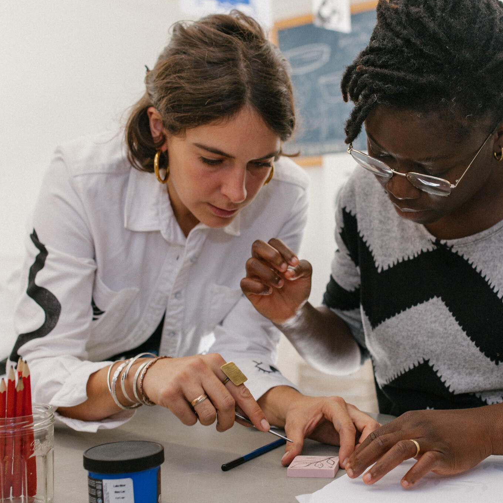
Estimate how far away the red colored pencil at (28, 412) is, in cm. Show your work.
Edge pixels: (24, 361), (32, 497)
Real span across the view ≈ 17.0 cm
Apparent span = √((32 − 24)² + (497 − 361)²) = 136 px
Focal length ≈ 680 px
Distance = focal length × real span / apparent span = 680 × 17.0 / 136 = 85.0 cm
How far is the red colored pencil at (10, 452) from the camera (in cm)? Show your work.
Edge pixels: (11, 366), (11, 496)
Real span across the view ≈ 16.0 cm
Apparent span = 496 − 366 = 130 px
Distance = focal length × real span / apparent span = 680 × 16.0 / 130 = 83.7 cm
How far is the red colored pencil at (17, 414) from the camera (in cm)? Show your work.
Edge pixels: (20, 370), (19, 495)
Real span across the view ≈ 15.5 cm
Apparent span = √((20 − 19)² + (495 − 370)²) = 125 px
Distance = focal length × real span / apparent span = 680 × 15.5 / 125 = 84.3 cm
